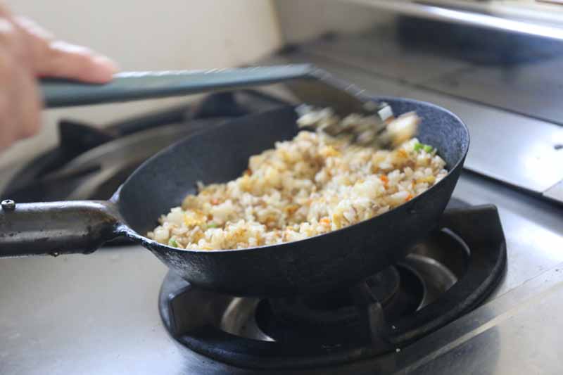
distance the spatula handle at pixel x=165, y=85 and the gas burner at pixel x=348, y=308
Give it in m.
around 0.21 metres

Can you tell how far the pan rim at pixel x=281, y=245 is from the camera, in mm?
around 669 millimetres

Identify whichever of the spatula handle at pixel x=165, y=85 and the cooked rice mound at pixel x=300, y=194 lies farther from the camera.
the cooked rice mound

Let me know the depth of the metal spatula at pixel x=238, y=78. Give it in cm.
around 78 centimetres

